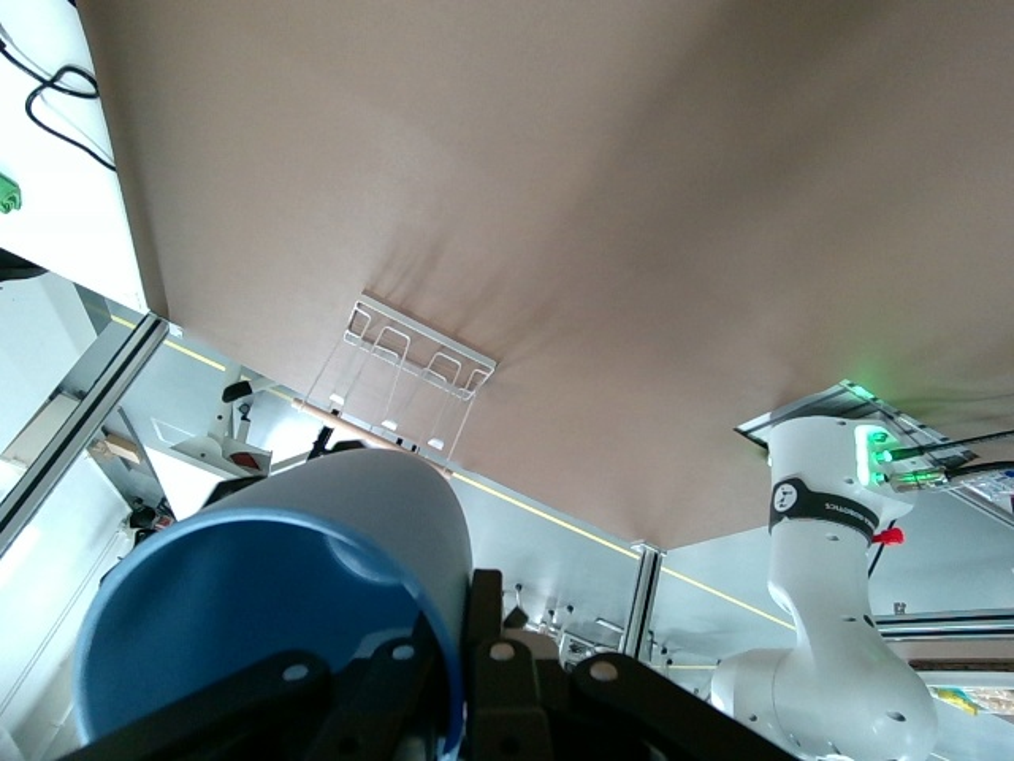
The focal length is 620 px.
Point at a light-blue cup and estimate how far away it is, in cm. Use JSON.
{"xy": [322, 558], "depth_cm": 19.9}
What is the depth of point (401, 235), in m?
0.763
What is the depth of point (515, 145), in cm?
59.7
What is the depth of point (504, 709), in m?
0.095
